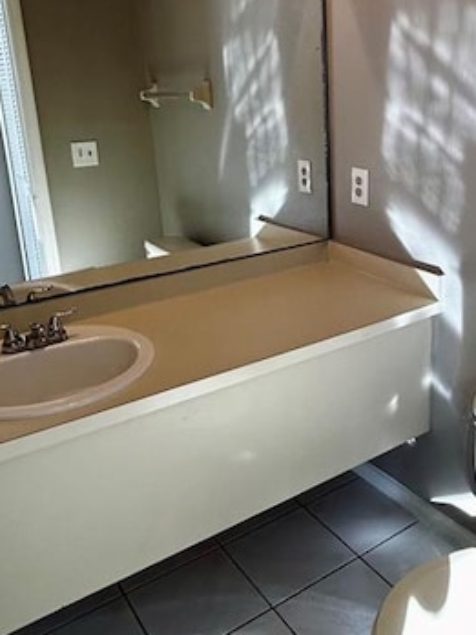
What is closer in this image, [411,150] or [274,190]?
[411,150]

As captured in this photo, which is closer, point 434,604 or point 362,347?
point 434,604

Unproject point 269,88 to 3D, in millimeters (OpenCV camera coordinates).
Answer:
(105, -723, 1959)

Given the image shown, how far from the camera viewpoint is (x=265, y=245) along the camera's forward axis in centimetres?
208

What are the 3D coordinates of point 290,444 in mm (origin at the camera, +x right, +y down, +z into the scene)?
(148, 309, 1670)

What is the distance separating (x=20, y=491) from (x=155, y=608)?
769mm

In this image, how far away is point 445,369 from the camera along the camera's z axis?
1.81 meters

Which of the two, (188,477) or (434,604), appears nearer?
(434,604)

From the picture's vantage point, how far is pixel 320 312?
5.69 feet

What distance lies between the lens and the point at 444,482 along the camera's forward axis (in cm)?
194

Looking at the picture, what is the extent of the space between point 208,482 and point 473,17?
1.27 meters

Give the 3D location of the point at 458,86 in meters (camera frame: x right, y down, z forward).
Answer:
(0.56, -0.58, 1.50)

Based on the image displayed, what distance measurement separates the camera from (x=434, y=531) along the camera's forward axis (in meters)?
2.01

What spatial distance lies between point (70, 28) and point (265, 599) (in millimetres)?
1621

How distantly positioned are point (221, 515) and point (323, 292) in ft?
2.17

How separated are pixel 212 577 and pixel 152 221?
1.05 meters

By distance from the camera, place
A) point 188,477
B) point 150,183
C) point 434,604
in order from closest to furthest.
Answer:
point 434,604
point 188,477
point 150,183

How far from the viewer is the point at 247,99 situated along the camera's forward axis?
1959mm

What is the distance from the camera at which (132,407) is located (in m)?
1.38

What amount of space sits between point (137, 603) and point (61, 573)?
575 millimetres

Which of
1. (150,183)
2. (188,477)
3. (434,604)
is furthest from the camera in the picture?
(150,183)

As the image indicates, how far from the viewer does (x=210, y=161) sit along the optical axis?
1.96m

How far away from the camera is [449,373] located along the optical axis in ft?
5.90
